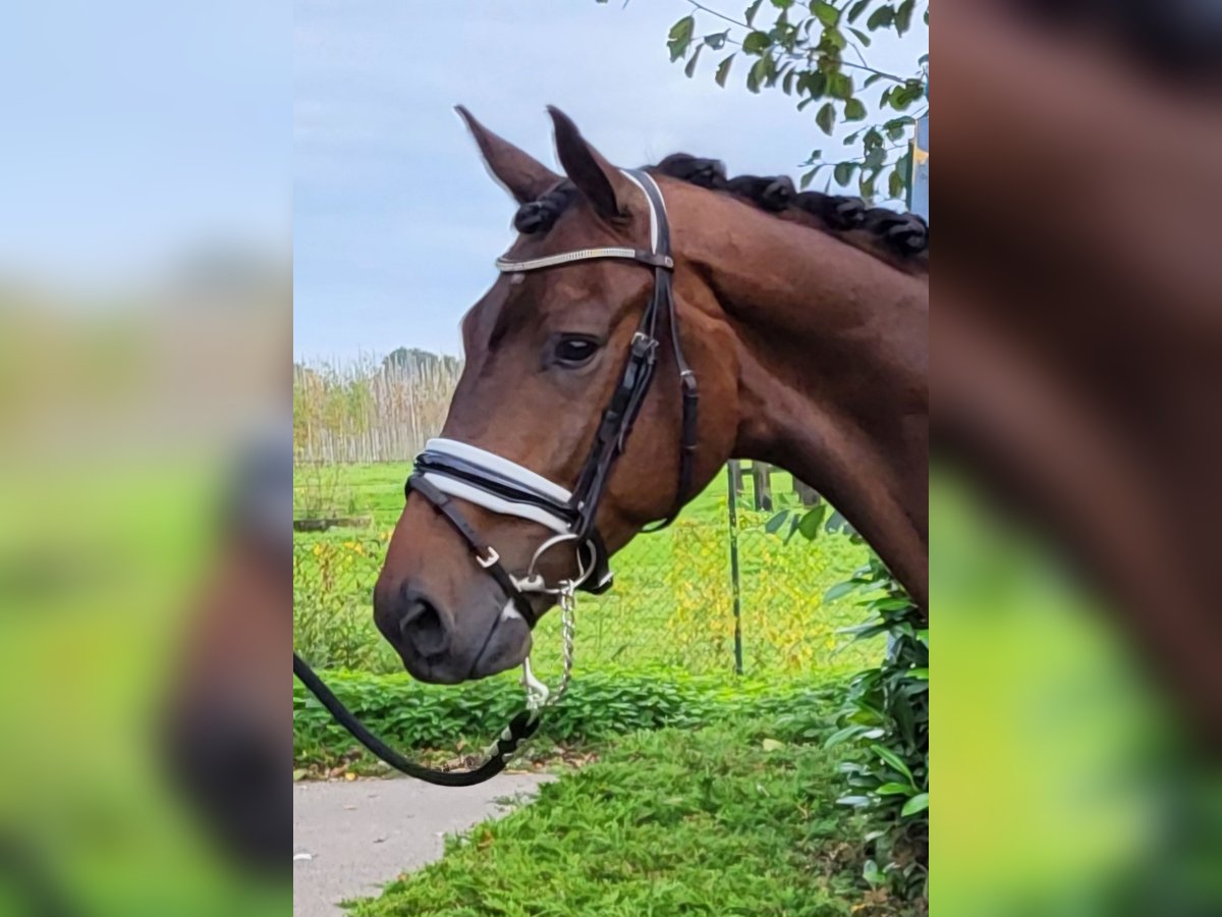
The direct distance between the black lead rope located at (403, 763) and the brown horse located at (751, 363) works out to 0.6 metres.
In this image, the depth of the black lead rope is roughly 1.4 metres.
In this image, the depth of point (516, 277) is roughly 1.3 metres.
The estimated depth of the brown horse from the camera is 1.3 metres.
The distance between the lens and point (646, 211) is 1.3 metres.
